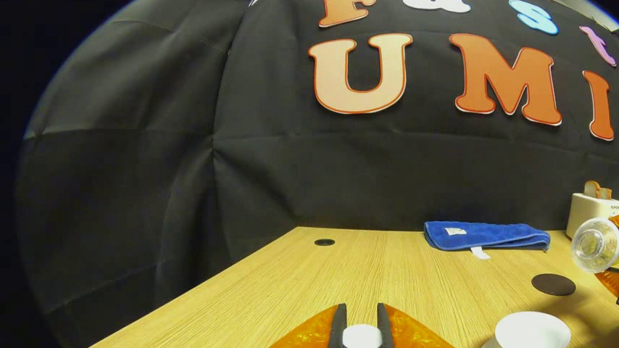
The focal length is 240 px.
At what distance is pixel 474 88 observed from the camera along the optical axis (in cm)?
46.9

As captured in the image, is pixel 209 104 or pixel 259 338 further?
pixel 209 104

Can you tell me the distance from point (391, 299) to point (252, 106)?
679 mm

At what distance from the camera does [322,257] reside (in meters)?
0.48

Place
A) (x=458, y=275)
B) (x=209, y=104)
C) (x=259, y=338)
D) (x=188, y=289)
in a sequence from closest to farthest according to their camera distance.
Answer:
(x=259, y=338) → (x=458, y=275) → (x=188, y=289) → (x=209, y=104)

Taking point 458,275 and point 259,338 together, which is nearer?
point 259,338

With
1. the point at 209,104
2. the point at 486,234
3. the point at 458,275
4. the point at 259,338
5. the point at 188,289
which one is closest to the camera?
the point at 259,338

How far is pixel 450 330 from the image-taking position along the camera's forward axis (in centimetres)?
18.1

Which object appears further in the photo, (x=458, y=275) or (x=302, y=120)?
(x=302, y=120)

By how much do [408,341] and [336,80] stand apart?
2.184 ft

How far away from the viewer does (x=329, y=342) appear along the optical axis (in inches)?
3.30

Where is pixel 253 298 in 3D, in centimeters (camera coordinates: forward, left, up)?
(31.1, 10.0, -21.4)

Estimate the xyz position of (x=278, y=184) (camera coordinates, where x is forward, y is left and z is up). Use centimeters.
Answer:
(70.4, 9.5, -3.4)

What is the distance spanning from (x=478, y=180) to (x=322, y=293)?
1.713 feet

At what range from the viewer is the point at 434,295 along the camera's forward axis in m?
0.27

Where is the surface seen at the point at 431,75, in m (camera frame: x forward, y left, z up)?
(0.512, -0.303, 0.320)

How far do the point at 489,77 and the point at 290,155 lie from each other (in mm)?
629

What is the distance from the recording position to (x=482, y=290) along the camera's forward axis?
253 millimetres

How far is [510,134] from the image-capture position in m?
0.44

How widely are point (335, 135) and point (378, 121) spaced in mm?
125

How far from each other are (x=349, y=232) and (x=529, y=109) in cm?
68.4

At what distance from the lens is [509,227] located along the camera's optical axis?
44.1cm

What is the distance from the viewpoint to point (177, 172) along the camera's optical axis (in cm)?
57.7
